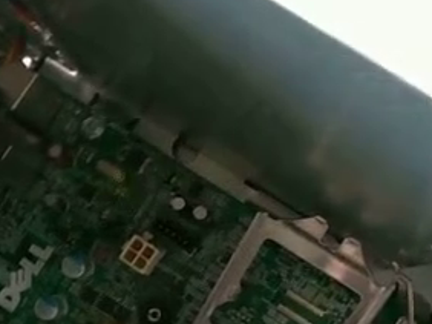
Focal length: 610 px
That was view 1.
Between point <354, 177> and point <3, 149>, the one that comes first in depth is point <354, 177>.
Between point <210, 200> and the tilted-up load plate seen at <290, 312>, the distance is 0.049 meters.
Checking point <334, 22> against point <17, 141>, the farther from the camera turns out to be point <17, 141>.
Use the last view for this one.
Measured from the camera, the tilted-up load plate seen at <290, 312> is 0.208 meters away.
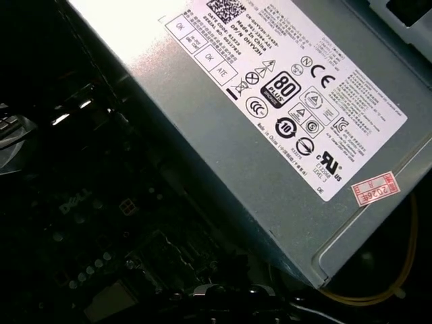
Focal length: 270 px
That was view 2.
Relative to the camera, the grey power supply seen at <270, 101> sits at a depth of 0.086 meters.
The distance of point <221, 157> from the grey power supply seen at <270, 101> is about 0.025 meters.
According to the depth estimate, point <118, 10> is 0.087 meters from the camera.
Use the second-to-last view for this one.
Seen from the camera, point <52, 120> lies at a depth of 0.225 meters.
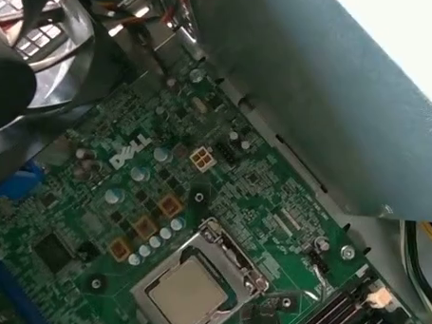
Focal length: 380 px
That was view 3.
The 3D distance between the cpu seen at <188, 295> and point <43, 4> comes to 0.151 meters.
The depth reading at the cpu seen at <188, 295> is 0.202 meters.
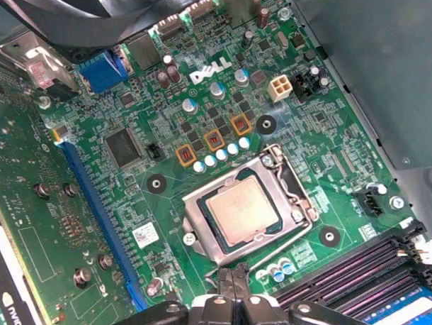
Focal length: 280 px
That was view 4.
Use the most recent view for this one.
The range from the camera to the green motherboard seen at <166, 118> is 0.172 meters.
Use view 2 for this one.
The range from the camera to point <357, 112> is 0.088 meters.
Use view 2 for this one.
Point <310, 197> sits 0.081 meters from the camera.
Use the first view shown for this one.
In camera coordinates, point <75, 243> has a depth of 0.218 meters.
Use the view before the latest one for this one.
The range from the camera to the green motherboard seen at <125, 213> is 0.217 meters.
